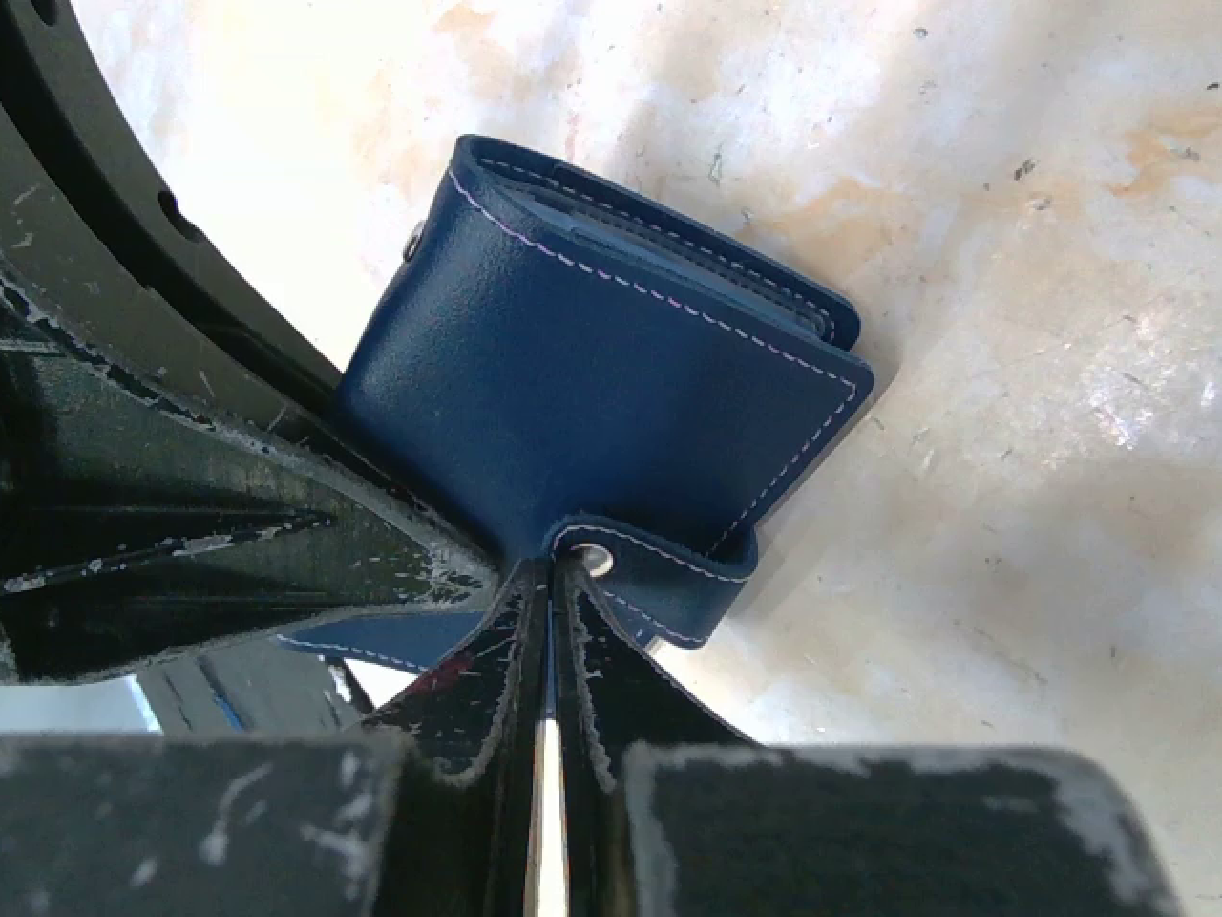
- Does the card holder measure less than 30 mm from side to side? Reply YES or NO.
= NO
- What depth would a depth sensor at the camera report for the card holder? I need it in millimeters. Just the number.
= 124
